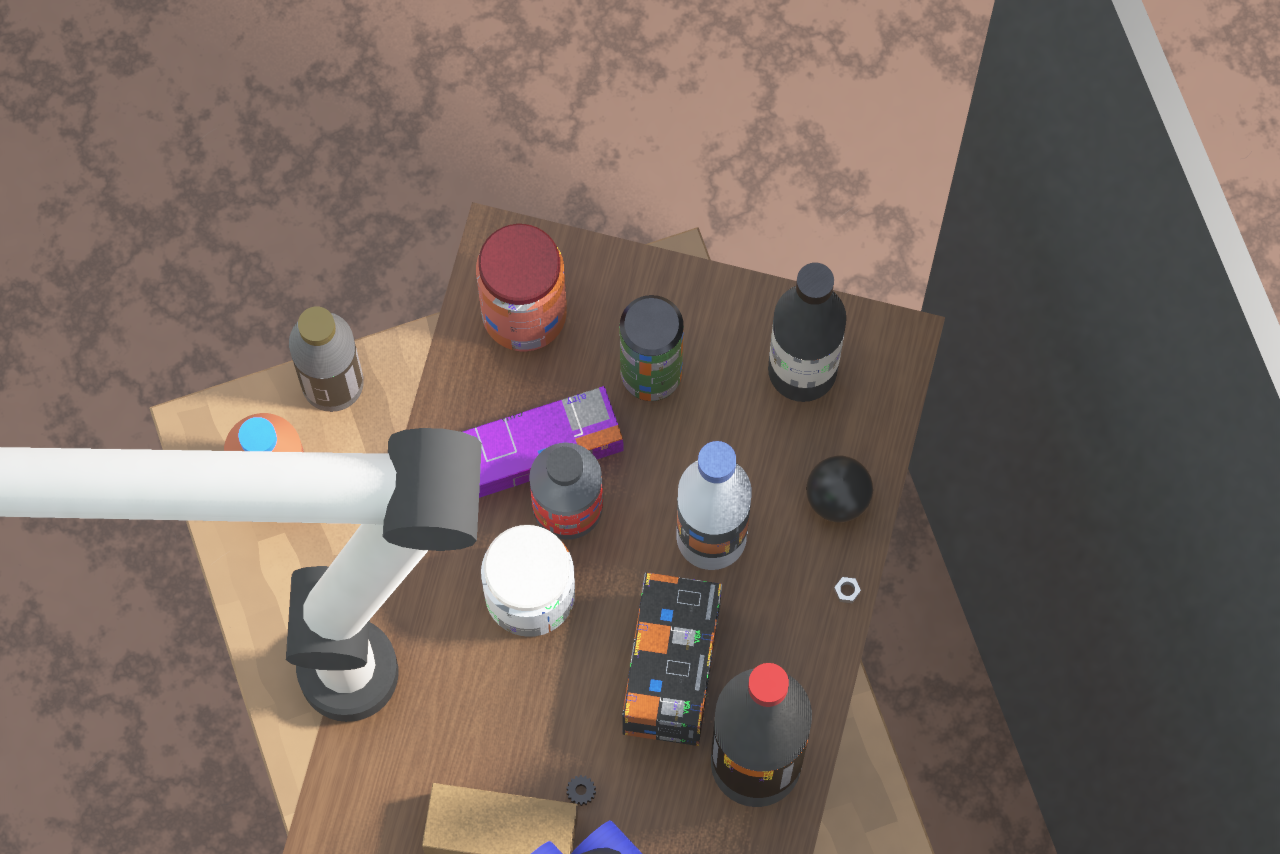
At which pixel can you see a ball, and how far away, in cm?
(839,489), 291.9 cm

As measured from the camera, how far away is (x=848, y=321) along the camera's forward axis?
302.1cm

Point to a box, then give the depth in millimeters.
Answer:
(671,659), 2854 millimeters

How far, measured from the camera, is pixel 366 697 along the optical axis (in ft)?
9.477

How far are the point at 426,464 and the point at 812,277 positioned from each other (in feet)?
1.779

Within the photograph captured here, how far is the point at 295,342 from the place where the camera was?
2886 mm

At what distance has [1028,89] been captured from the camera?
2.799 meters

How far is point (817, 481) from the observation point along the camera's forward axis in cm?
292.8

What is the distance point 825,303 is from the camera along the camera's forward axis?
280.7 centimetres

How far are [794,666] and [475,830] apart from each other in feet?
1.003

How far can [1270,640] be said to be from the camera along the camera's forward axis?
2621 millimetres

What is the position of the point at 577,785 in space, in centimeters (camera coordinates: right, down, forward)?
(-5.2, 29.8, 289.4)

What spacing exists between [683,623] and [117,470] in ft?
2.062

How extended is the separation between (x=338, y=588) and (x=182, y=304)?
1460mm

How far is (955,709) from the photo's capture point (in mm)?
3858

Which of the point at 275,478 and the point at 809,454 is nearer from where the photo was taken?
the point at 275,478

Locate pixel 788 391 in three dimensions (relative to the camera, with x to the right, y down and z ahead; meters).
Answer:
(0.127, -0.030, 2.982)

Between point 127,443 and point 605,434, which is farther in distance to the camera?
point 127,443

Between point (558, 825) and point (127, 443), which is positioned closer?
point (558, 825)
